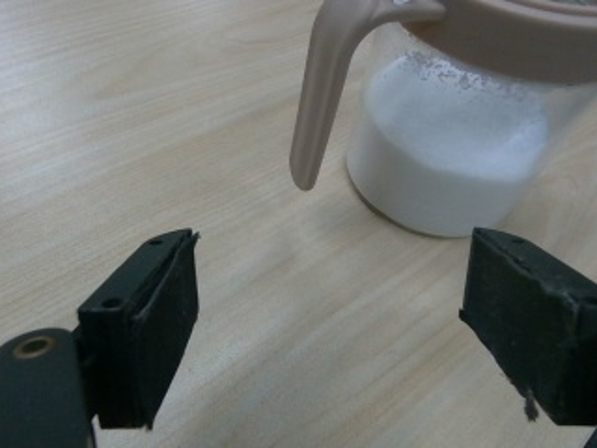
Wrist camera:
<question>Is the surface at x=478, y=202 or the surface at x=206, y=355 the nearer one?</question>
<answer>The surface at x=206, y=355</answer>
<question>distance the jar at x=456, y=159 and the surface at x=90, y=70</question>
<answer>Approx. 19.6cm</answer>
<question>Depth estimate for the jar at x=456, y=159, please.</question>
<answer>Approx. 13.9cm</answer>
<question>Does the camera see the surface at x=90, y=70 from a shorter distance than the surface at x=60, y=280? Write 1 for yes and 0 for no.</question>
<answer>0</answer>
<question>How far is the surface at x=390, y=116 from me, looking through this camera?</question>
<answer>Approx. 14.3cm</answer>
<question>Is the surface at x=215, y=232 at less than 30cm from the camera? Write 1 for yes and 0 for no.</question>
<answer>1</answer>
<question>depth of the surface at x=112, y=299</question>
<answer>Approx. 6.6cm</answer>
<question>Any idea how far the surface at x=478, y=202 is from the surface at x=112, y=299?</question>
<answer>Approx. 13.4cm</answer>
